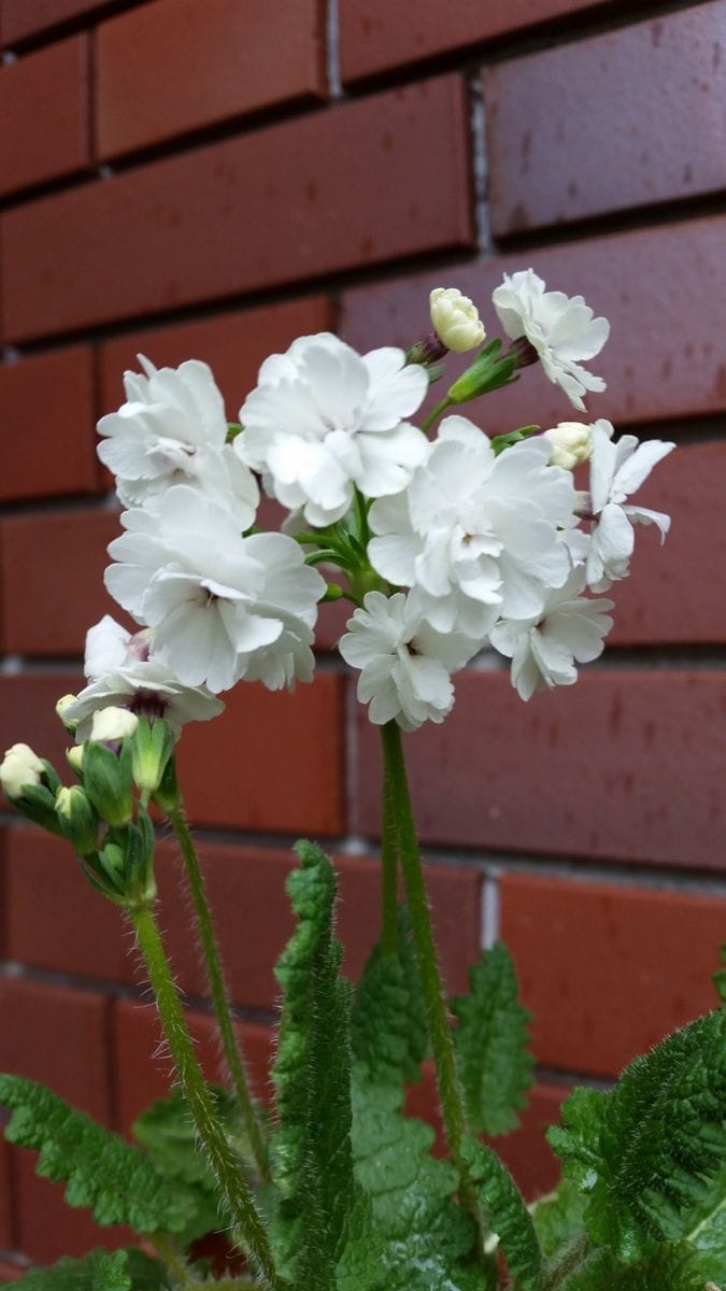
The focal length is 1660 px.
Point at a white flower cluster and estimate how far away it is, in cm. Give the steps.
Pixel: (364, 518)
Edges: (110, 580), (668, 451)
Size in the image = √((668 − 110)² + (580 − 451)²) = 573 px
True size ≈ 8.8 cm
Distance from the camera = focal length × true size ÷ size in the image = 1660 × 8.8 ÷ 573 = 25.5 cm
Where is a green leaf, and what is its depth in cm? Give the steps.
Pixel: (493, 1045)
Edges: (493, 947), (495, 1132)
Size in the image = √((495 − 493)² + (1132 − 947)²) = 185 px
True size ≈ 3.8 cm
Distance from the camera = focal length × true size ÷ size in the image = 1660 × 3.8 ÷ 185 = 34.1 cm
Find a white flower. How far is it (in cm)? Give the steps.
Pixel: (477, 528)
Edges: (417, 587), (550, 451)
Size in the image = √((550 − 417)² + (587 − 451)²) = 190 px
True size ≈ 2.9 cm
Distance from the camera = focal length × true size ÷ size in the image = 1660 × 2.9 ÷ 190 = 25.3 cm
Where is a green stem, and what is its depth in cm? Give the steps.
Pixel: (219, 993)
Edges: (175, 809), (264, 1181)
Size in the image = √((264 − 175)² + (1181 − 809)²) = 382 px
True size ≈ 6.9 cm
Distance from the camera = focal length × true size ÷ size in the image = 1660 × 6.9 ÷ 382 = 30.0 cm
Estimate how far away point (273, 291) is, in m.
0.47
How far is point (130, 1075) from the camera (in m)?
0.51
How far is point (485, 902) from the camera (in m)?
0.44
